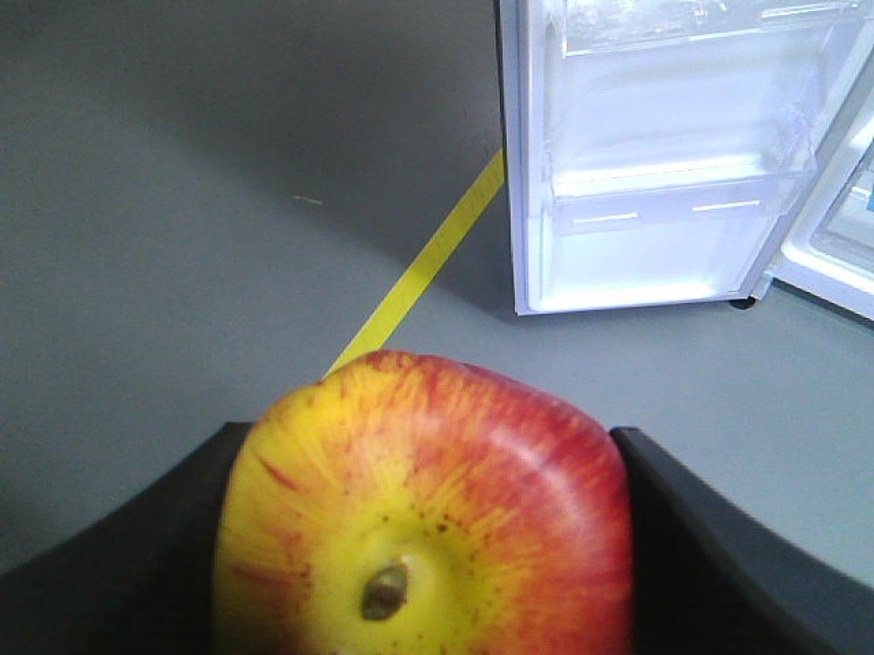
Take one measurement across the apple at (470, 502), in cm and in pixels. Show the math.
Physical size ~ 6.1 cm
Opposite edges: (226, 502), (628, 502)
Apparent size = 628 - 226 = 402 px
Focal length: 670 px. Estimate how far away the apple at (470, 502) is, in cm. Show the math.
Depth = focal length * physical size / apparent size = 670 * 6.1 / 402 = 10.2 cm
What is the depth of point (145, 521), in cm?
8.9
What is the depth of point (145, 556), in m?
0.08
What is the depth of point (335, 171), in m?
1.45
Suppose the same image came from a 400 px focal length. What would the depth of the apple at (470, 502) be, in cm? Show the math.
Depth = focal length * physical size / apparent size = 400 * 6.1 / 402 = 6.1 cm
